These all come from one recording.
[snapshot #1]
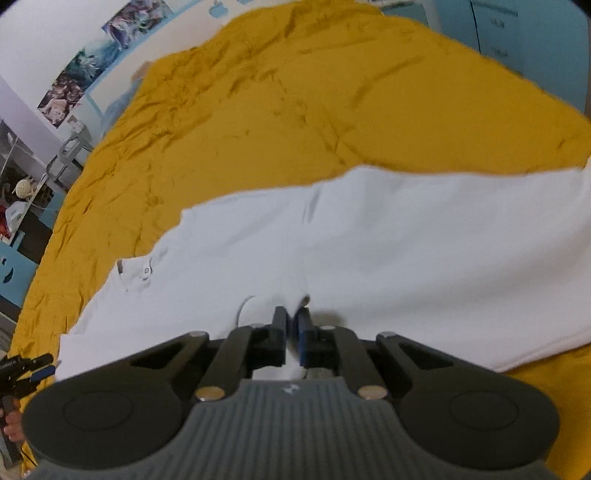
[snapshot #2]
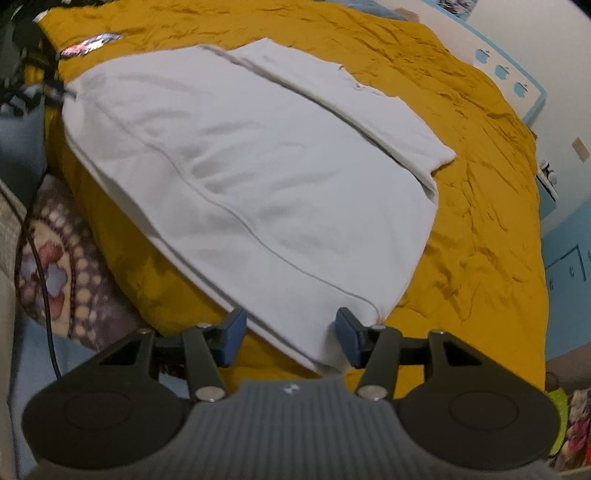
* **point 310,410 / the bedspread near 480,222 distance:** 18.6 inches.
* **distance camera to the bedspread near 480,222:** 15.4 inches.
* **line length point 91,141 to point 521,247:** 28.4 inches.
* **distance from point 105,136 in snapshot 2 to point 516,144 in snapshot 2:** 60.3 inches.
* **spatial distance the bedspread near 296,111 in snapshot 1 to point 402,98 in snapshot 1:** 6.5 inches.
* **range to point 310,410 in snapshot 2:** 2.0 inches.
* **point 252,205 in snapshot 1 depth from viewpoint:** 11.3 inches.
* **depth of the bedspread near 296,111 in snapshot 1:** 15.1 inches.
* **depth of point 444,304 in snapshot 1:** 5.7 inches.
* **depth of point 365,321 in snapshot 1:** 6.5 inches.
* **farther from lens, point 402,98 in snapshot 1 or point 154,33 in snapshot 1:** Point 154,33 in snapshot 1.
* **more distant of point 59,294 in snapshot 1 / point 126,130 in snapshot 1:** Point 126,130 in snapshot 1.
